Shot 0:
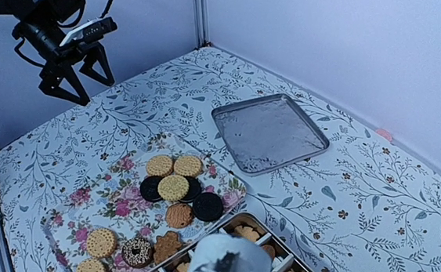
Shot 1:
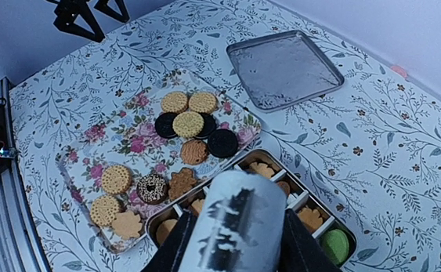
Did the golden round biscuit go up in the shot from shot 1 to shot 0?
no

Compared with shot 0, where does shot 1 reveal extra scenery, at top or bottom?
bottom

